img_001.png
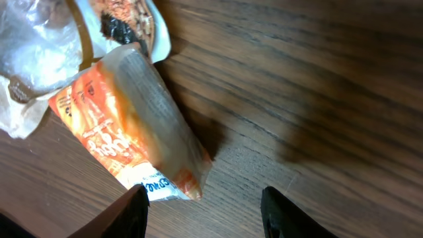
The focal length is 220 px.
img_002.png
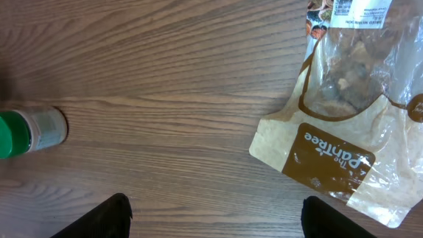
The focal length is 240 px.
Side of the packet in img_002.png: right.
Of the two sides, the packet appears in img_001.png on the left.
